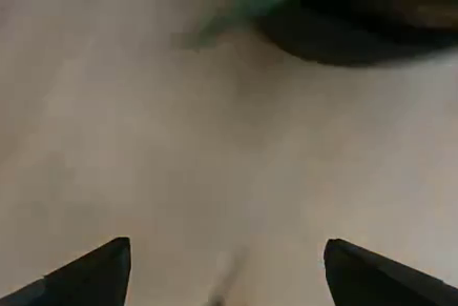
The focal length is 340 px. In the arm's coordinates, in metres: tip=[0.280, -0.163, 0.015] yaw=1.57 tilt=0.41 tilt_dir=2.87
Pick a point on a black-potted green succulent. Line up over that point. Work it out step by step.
Black-potted green succulent: pixel (347, 32)
Spot straight below the gripper: (205, 244)
Error right in the image ≈ 0.056 m
Error up in the image ≈ 0.082 m
Image right, in the arm's axes = (cos(yaw), sin(yaw)) = (cos(1.57), sin(1.57)) = (0.001, 1.000)
Image up, in the arm's axes = (-sin(yaw), cos(yaw)) = (-1.000, 0.001)
Move = error right × image right + error up × image up = 0.056 × (0.001, 1.000) + 0.082 × (-1.000, 0.001) = (-0.082, 0.056) m
Goal = tip + move = (0.280, -0.163) + (-0.082, 0.056) = (0.198, -0.107) m
Length of the move = √((-0.082)² + 0.056²) = 0.099 m
Lined up before moving (within 0.02 m)? 0.099 ≥ 0.02, so no
